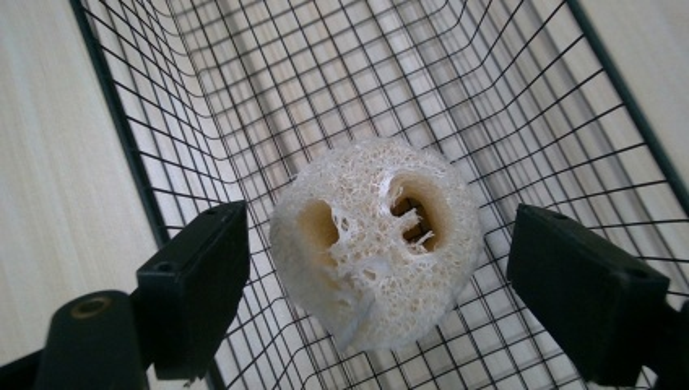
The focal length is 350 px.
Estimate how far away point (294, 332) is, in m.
0.178
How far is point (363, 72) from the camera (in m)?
0.189
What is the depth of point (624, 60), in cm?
17.8
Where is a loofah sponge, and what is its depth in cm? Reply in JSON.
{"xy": [376, 233], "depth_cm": 9.9}
